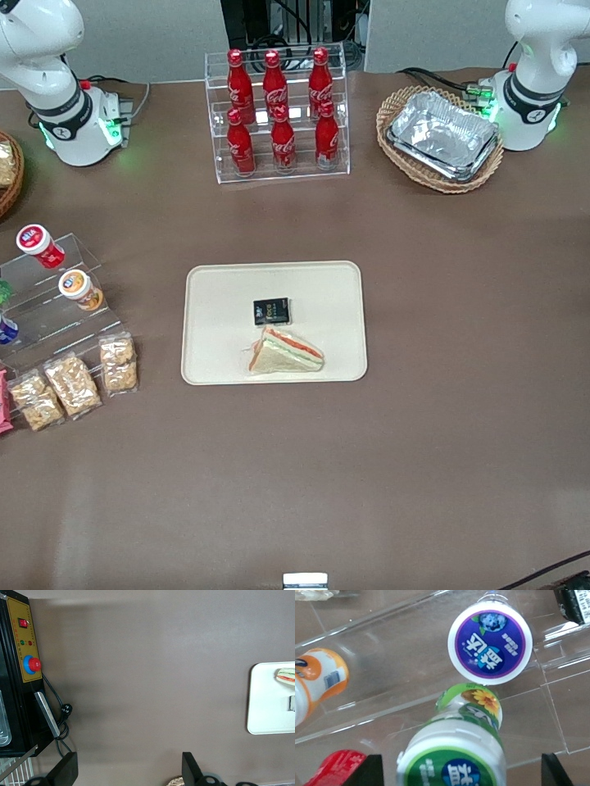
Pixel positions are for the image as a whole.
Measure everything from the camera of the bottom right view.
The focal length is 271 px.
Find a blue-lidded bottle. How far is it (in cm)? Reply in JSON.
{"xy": [490, 642], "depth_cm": 17.2}
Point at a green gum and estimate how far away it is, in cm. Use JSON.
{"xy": [453, 772], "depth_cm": 12.9}
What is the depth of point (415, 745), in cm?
13.1
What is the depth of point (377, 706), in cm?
36.0
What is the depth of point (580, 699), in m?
0.35
